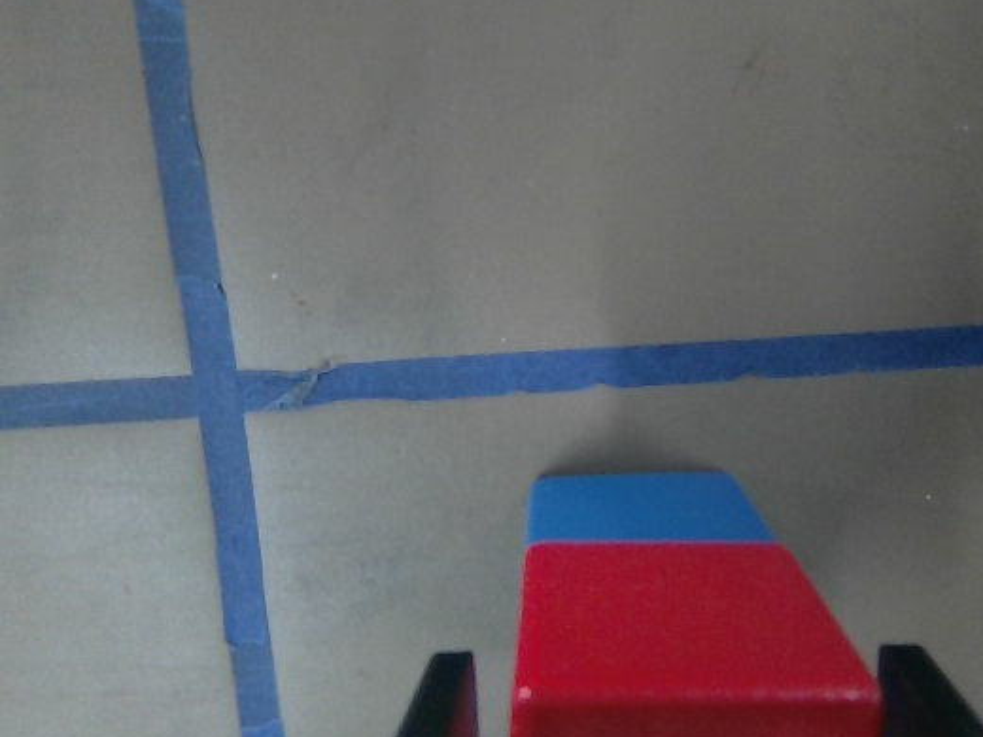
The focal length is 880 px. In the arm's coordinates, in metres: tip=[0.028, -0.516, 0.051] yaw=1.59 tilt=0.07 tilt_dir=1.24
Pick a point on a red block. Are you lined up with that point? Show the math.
Red block: at (690, 688)
Spot straight below the gripper: (673, 684)
Error right in the picture ~ -0.002 m
Error up in the picture ~ 0.015 m
Picture right, in the arm's axes = (cos(yaw), sin(yaw)) = (cos(1.59), sin(1.59)) = (-0.019, 1.000)
Picture up, in the arm's axes = (-sin(yaw), cos(yaw)) = (-1.000, -0.019)
Move = error right * picture right + error up * picture up = -0.002 * (-0.019, 1.000) + 0.015 * (-1.000, -0.019) = (-0.015, -0.002) m
Goal = tip + move = (0.028, -0.516) + (-0.015, -0.002) = (0.013, -0.518) m
Length of the move = sqrt((-0.015)**2 + (-0.002)**2) = 0.015 m
Lined up (within 0.02 m)? 0.015 < 0.02, so yes
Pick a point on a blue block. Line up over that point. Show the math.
Blue block: at (656, 505)
Spot straight below the gripper: (673, 684)
Error right in the picture ~ 0.001 m
Error up in the picture ~ 0.023 m
Picture right, in the arm's axes = (cos(yaw), sin(yaw)) = (cos(1.59), sin(1.59)) = (-0.019, 1.000)
Picture up, in the arm's axes = (-sin(yaw), cos(yaw)) = (-1.000, -0.019)
Move = error right * picture right + error up * picture up = 0.001 * (-0.019, 1.000) + 0.023 * (-1.000, -0.019) = (-0.023, 0.001) m
Goal = tip + move = (0.028, -0.516) + (-0.023, 0.001) = (0.005, -0.515) m
Length of the move = sqrt((-0.023)**2 + 0.001**2) = 0.023 m
Already lined up (within 0.02 m)? 0.023 >= 0.02, so no
